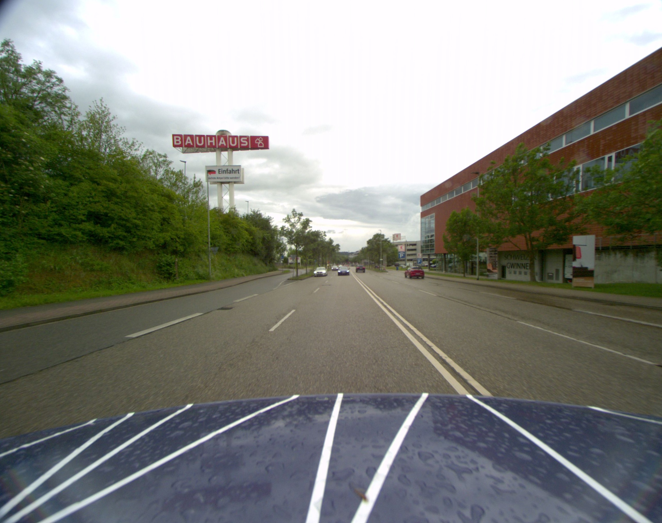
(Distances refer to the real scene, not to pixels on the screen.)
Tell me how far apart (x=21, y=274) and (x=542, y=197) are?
28834 mm

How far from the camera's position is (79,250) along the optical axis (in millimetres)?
13587

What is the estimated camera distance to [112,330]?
23.7 feet

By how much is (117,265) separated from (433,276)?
31853mm

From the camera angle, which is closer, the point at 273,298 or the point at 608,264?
the point at 273,298

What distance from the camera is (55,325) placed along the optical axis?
7624mm

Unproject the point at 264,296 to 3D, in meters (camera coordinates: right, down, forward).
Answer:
(-3.89, 2.07, 14.92)

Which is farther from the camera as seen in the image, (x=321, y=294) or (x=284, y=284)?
(x=284, y=284)

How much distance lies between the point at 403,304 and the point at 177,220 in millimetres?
19621

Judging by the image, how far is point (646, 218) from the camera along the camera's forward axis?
9476 mm

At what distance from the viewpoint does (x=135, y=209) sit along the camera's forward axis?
17410 mm

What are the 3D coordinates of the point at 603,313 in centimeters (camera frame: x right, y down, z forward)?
(935, 177, 818)

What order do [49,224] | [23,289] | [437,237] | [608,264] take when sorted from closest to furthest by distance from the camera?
[23,289]
[49,224]
[608,264]
[437,237]

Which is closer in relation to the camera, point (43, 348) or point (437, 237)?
point (43, 348)

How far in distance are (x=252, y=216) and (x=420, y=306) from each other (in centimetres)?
4529

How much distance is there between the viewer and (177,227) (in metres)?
19.8

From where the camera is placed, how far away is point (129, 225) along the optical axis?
15938mm

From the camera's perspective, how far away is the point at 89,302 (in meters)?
11.5

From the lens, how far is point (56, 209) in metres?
12.8

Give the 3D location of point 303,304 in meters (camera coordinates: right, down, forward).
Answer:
(-1.19, 1.91, 11.10)

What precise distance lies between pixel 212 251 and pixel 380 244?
148 feet

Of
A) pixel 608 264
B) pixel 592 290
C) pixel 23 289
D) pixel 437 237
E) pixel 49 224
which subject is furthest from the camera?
pixel 437 237

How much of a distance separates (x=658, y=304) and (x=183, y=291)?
74.1 feet
